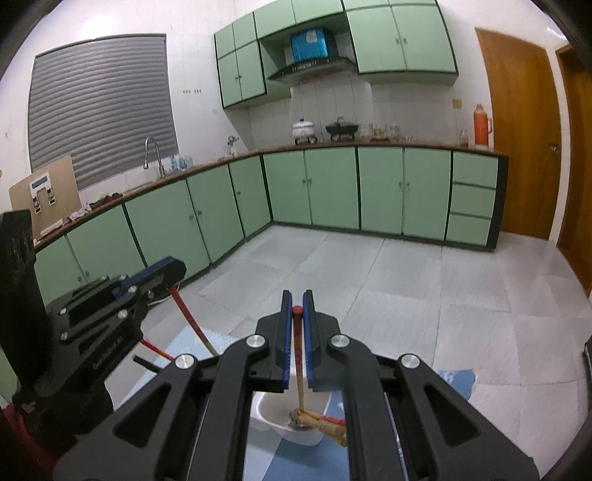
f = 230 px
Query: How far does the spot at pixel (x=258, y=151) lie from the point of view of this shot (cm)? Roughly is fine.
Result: Roughly 214 cm.
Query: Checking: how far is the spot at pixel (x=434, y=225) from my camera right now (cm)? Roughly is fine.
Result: Roughly 153 cm.
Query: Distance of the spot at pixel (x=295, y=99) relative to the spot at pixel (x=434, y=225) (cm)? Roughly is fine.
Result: Roughly 190 cm.
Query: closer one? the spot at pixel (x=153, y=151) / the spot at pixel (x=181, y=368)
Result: The spot at pixel (x=181, y=368).
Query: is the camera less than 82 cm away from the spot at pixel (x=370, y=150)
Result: Nope.
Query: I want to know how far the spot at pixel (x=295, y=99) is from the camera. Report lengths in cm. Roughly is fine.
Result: Roughly 214 cm.
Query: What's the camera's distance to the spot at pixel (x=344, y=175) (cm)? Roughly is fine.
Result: Roughly 175 cm.
